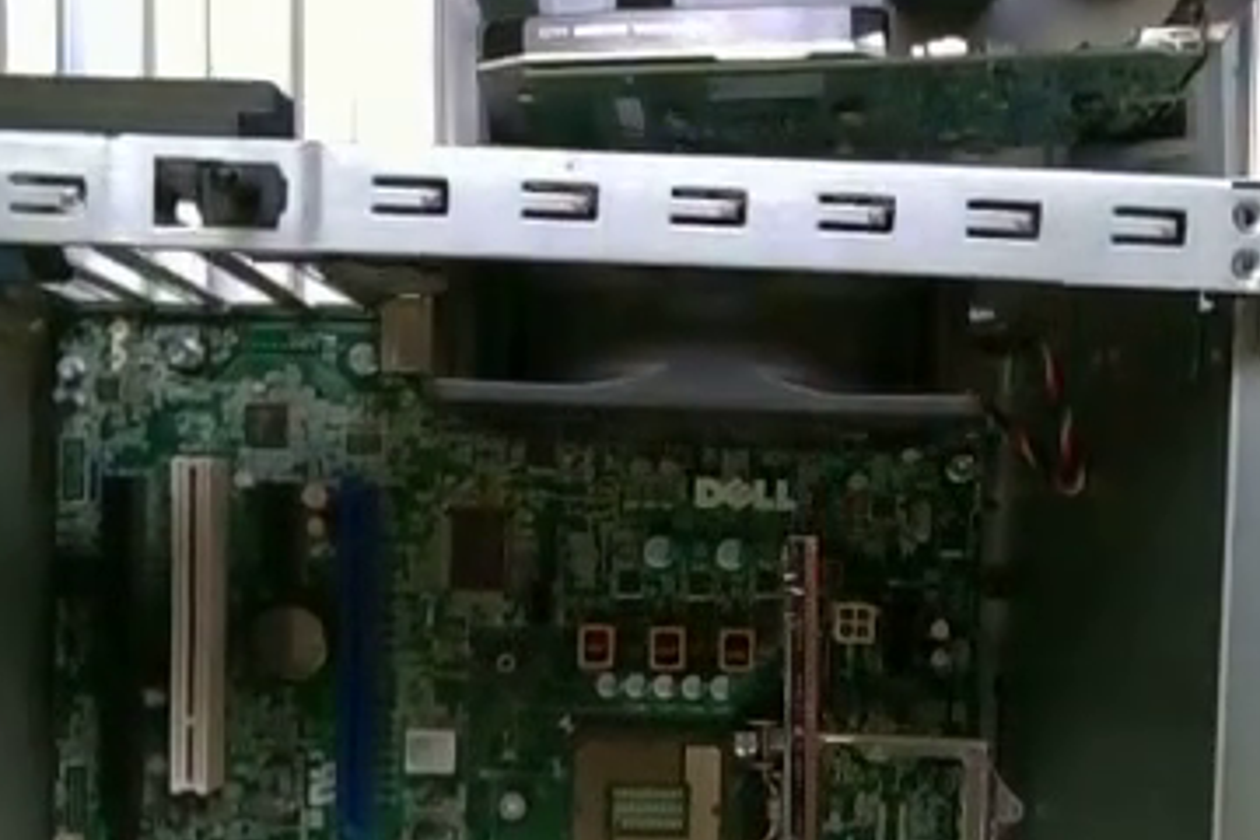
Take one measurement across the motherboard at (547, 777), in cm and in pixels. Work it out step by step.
Actual size: about 24.7 cm
Opposite edges: (58, 770), (1003, 785)
Size in the image = sqrt((1003 - 58)^2 + (785 - 770)^2) = 945 px
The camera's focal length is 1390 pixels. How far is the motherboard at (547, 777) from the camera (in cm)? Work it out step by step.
Depth = focal length * actual size / size in the image = 1390 * 24.7 / 945 = 36.3 cm
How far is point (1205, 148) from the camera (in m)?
0.371
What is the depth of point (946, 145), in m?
0.336
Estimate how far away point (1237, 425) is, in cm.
22.4
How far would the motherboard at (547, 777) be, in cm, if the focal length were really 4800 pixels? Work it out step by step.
Depth = focal length * actual size / size in the image = 4800 * 24.7 / 945 = 125.5 cm
